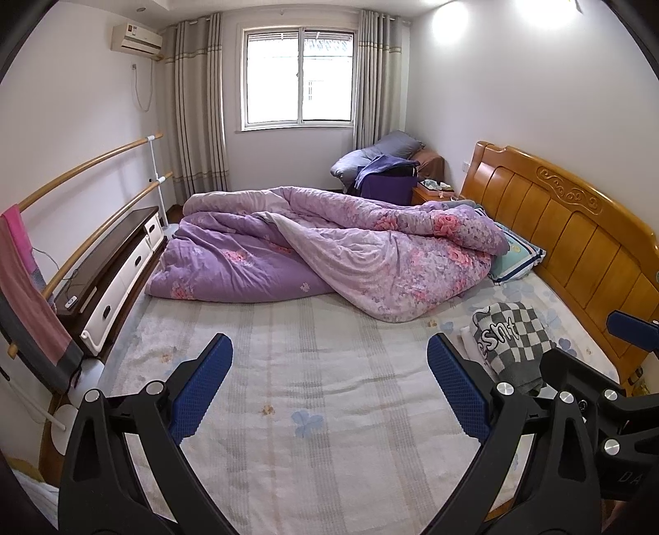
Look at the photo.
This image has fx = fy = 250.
Q1. distance the low cabinet @ (x=115, y=268) and the crumpled purple floral quilt @ (x=337, y=251)
Report lengths in feet.
A1. 5.4 ft

Q2. What's the distance from my viewpoint to the pillow @ (x=515, y=255)? Report lengths in feet.
A2. 3.6 ft

Q3. What distance is the spot at pixel (x=291, y=169) from the camera at? Report lengths in feet.
A3. 10.1 ft

Q4. Tell me the distance from the viewpoint to the crumpled purple floral quilt @ (x=337, y=251). Report lengths in feet.
A4. 3.2 ft

